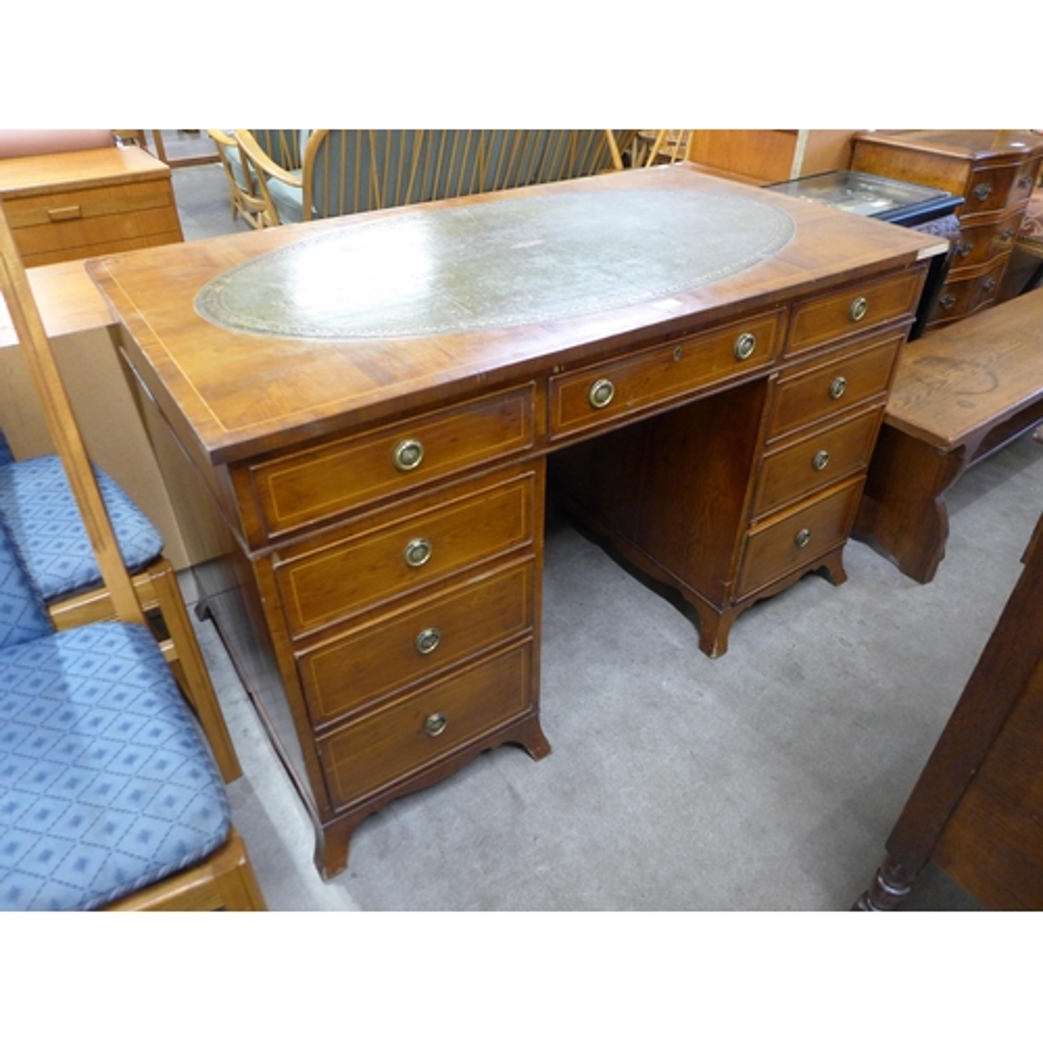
the chair arm rest at pixel (265, 159) depth value	3.45 metres
the green leather desk top at pixel (497, 263) observed depth	1.94 metres
camera depth of the pedestal drawer stack at pixel (403, 597)	1.75 metres
depth at pixel (628, 875)	2.01 metres
Distance (the green leather desk top at pixel (497, 263), the pedestal drawer stack at pixel (403, 597))	0.65 metres
